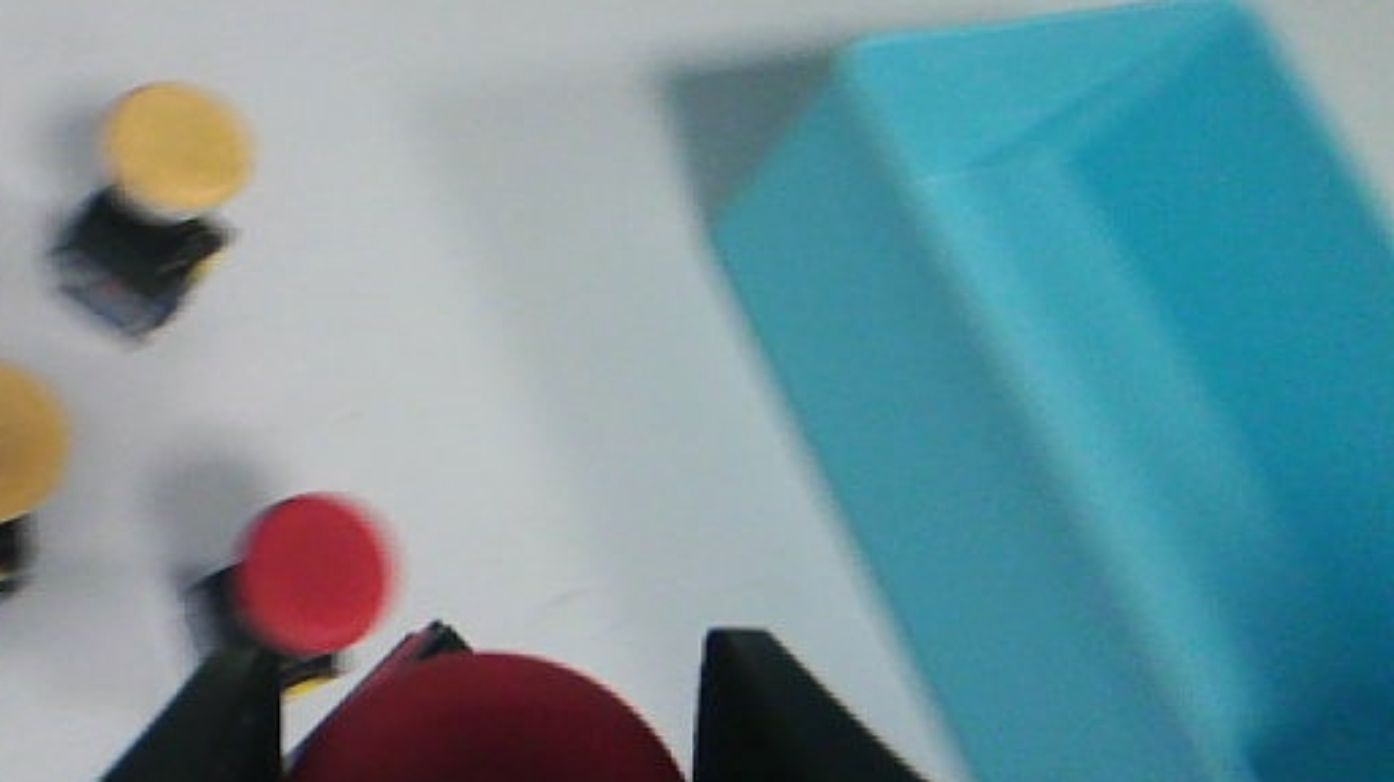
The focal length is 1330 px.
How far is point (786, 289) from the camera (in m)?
0.484
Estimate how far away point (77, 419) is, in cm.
38.9
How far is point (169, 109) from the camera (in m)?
0.351
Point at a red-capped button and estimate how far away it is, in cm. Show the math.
Position in the image: (311, 582)
Opposite edges: (254, 631), (368, 518)
Apparent size = √((368 − 254)² + (631 − 518)²) = 161 px
True size ≈ 3.9 cm
Depth = focal length × true size / apparent size = 1330 × 3.9 / 161 = 32.2 cm
